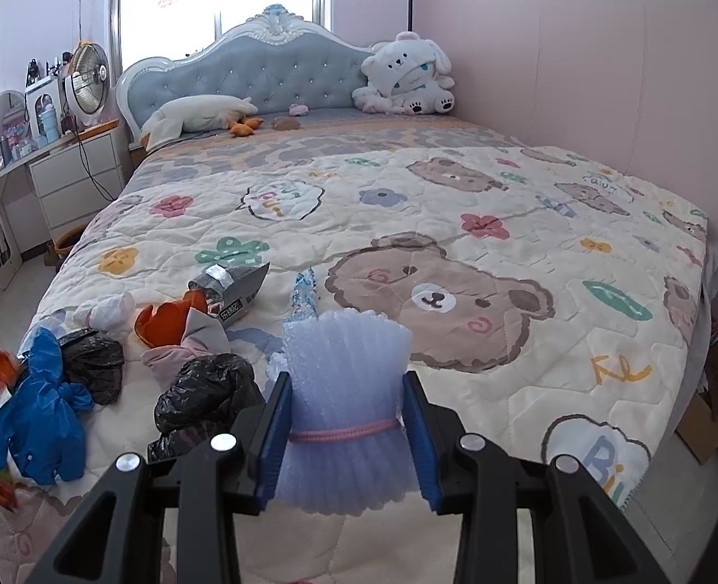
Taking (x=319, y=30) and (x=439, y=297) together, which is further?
(x=319, y=30)

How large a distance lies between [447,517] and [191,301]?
254 millimetres

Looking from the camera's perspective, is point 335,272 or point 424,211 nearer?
point 335,272

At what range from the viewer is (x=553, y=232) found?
47.9 cm

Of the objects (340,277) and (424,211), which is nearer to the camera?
(340,277)

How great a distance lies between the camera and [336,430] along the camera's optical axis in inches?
3.92

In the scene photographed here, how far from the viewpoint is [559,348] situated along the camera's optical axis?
26.2cm

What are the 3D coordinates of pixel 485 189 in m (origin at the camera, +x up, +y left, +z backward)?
(0.214, -0.264, -0.625)

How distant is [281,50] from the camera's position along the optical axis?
1.602m

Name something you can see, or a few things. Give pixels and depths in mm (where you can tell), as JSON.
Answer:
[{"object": "orange wrapper", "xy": [161, 324], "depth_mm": 236}, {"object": "blue bag", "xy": [35, 409]}, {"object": "silver wrapper", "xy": [230, 292], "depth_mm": 275}, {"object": "headboard", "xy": [262, 73], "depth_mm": 1631}]

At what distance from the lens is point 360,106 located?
1904 mm

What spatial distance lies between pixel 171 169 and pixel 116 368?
0.824m

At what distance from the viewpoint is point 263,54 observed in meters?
1.568

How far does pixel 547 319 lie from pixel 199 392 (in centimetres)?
31.1

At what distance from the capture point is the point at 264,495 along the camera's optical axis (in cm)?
6.7

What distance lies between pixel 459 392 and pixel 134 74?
87.44 inches

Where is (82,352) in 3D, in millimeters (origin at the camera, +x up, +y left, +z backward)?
(-48, 222, -191)

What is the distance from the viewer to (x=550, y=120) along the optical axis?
4.255 ft
